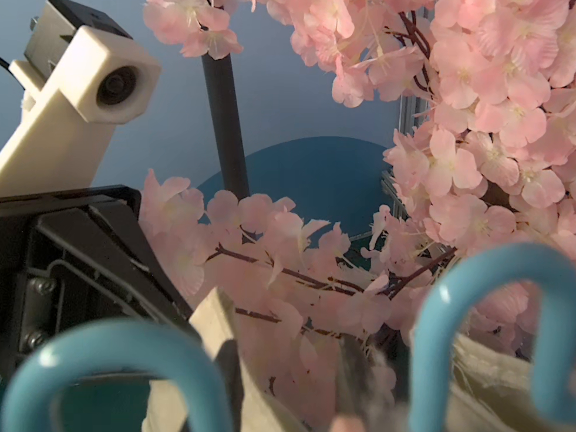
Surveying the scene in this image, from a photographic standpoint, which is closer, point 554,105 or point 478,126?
point 554,105

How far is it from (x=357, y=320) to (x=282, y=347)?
0.166 ft

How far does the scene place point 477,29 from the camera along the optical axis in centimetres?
20.7

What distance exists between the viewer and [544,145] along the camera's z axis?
0.229 metres

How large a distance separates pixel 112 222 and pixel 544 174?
0.245m

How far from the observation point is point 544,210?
261mm

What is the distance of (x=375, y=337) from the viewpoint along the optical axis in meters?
0.283

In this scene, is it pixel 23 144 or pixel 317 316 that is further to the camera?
pixel 317 316

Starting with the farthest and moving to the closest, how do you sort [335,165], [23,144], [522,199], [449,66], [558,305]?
1. [335,165]
2. [522,199]
3. [449,66]
4. [23,144]
5. [558,305]

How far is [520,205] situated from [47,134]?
28.5 cm

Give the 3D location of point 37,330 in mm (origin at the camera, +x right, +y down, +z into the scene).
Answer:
(-94, 38, 155)

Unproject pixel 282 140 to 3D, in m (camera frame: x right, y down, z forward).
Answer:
(-0.010, -0.130, 0.696)

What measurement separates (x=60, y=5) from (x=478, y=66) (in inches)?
8.70

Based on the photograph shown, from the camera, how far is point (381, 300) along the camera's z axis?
0.900 feet

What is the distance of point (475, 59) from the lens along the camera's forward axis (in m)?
0.225

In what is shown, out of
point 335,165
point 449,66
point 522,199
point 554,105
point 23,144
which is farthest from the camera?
point 335,165

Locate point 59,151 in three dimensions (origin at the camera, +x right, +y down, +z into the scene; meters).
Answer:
(-0.094, -0.026, 0.158)

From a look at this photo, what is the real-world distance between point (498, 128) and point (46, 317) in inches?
9.74

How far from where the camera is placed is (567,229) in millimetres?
253

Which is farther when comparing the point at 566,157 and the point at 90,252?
the point at 566,157

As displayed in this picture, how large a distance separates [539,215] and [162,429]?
24.5cm

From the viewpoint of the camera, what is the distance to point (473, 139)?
26.0 cm

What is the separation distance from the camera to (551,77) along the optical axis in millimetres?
210
